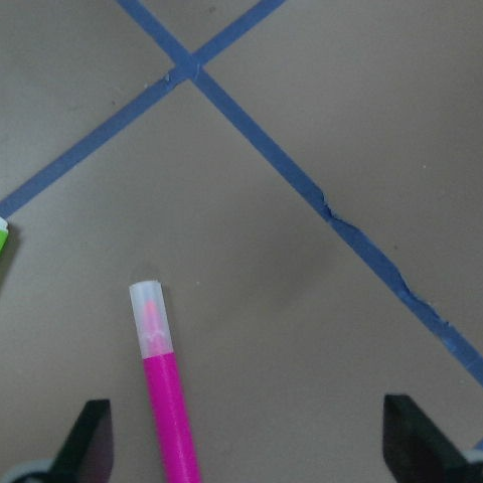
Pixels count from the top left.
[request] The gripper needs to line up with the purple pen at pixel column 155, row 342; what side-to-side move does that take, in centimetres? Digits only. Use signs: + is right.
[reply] -3.7
